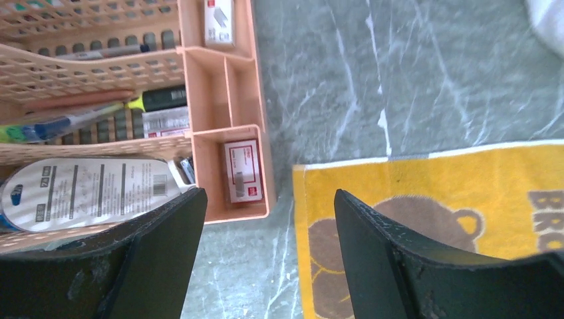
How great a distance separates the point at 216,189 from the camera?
30.9 centimetres

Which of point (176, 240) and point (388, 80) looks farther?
point (388, 80)

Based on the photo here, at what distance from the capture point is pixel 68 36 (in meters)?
0.370

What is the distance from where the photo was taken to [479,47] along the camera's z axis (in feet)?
1.096

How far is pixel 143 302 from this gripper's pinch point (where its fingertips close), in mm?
78

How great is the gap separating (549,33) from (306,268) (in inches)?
14.87

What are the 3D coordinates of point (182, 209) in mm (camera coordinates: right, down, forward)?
(-40, 19, 116)

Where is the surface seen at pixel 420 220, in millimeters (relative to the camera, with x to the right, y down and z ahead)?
(161, 69, 330)

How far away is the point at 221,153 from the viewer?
0.335 meters

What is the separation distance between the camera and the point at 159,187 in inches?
13.19

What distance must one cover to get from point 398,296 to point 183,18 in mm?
298

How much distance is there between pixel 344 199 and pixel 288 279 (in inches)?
9.63

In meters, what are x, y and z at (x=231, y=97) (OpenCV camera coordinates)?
(-0.051, -0.066, 0.296)

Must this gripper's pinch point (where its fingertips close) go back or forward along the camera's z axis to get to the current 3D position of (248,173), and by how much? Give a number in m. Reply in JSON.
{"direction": "forward", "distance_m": 0.183}

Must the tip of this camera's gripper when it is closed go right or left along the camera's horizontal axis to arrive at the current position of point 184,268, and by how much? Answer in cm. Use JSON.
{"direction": "left", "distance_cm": 3.4}

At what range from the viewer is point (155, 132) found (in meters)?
0.337

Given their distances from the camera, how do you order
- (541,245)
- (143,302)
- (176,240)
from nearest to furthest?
1. (143,302)
2. (176,240)
3. (541,245)

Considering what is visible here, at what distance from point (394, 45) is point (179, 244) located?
0.335 meters

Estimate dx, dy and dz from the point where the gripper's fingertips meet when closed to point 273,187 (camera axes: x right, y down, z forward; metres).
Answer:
(-0.003, 0.013, 0.180)

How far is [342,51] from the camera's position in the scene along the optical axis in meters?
0.346

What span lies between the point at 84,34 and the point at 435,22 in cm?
44.1

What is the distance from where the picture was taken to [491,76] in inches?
13.07

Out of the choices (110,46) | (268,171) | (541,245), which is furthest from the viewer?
(110,46)

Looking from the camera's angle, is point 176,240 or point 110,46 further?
point 110,46

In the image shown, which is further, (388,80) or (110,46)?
(110,46)

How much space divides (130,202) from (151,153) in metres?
0.060

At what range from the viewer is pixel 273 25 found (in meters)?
0.353
